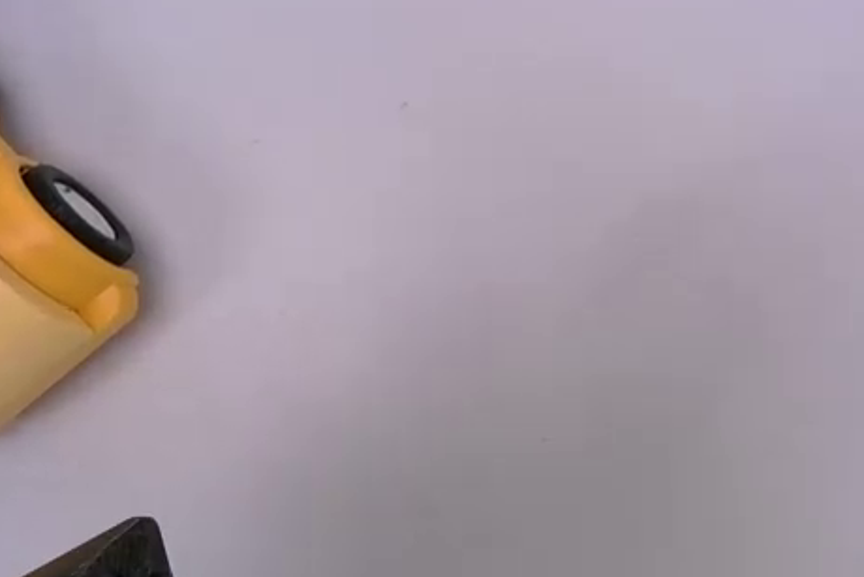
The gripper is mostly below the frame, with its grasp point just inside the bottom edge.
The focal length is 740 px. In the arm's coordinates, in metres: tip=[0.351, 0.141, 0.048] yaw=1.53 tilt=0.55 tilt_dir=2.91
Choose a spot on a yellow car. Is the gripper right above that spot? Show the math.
Yellow car: pixel (27, 282)
Where the gripper would land: (492, 460)
Error right in the picture ≈ -0.091 m
Error up in the picture ≈ 0.040 m
Picture right, in the arm's axes = (cos(yaw), sin(yaw)) = (cos(1.53), sin(1.53)) = (0.041, 0.999)
Picture up, in the arm's axes = (-sin(yaw), cos(yaw)) = (-0.999, 0.041)
Move = error right · picture right + error up · picture up = -0.091 · (0.041, 0.999) + 0.040 · (-0.999, 0.041) = (-0.044, -0.089) m
New position = tip + move = (0.351, 0.141) + (-0.044, -0.089) = (0.307, 0.052) m
Distance to move = √((-0.044)² + (-0.089)²) = 0.099 m
Lined up (within 0.02 m)? 0.099 ≥ 0.02, so no
